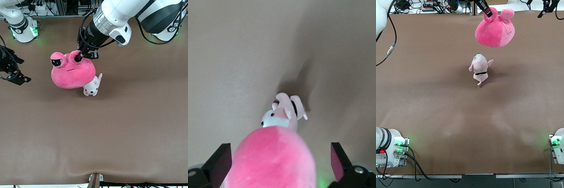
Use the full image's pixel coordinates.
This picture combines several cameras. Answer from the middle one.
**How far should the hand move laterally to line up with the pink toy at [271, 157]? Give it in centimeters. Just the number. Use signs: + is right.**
-1.4

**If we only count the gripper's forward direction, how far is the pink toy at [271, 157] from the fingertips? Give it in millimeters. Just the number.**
38

